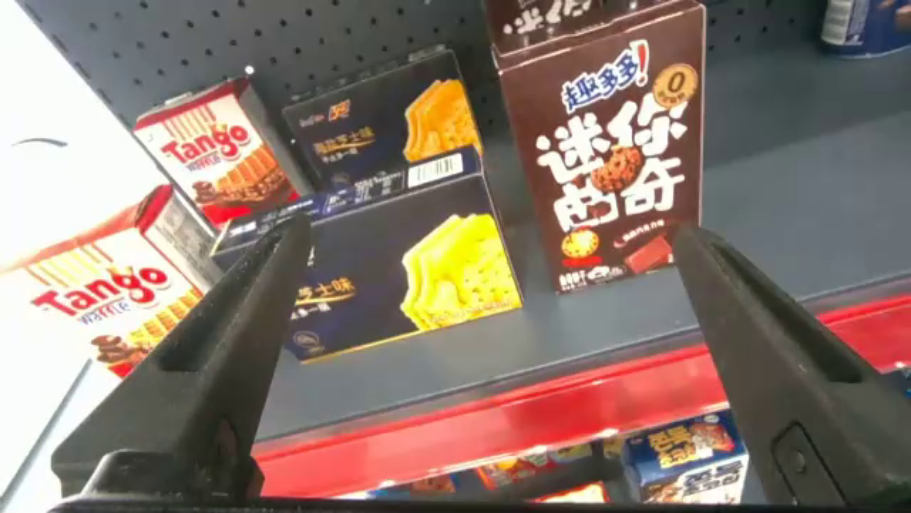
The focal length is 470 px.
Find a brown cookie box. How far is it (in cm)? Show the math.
Position in the image: (612, 157)
Edges: (517, 146), (701, 146)
Span in the image = 701 - 517 = 184 px
Real span ≈ 9.3 cm
Distance from the camera = focal length * real span / span in the image = 470 * 9.3 / 184 = 23.8 cm
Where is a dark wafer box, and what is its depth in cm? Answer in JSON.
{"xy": [406, 271], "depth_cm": 27.1}
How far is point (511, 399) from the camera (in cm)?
25.9
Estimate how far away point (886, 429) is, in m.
0.07
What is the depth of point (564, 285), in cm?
29.2
